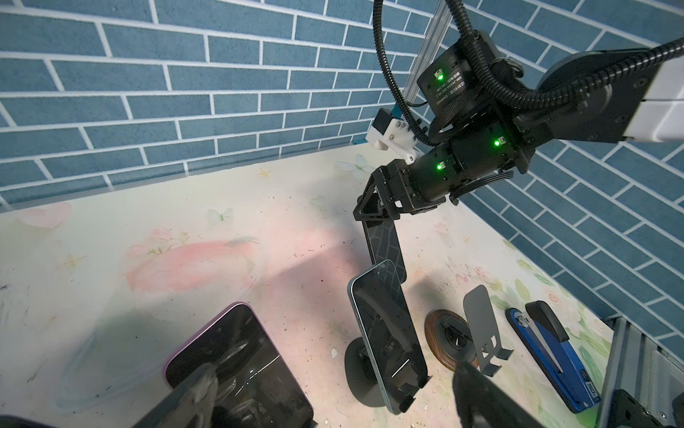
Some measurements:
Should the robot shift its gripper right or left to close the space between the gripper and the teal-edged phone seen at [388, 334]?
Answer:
right
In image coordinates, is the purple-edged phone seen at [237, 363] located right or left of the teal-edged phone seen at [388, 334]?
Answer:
left
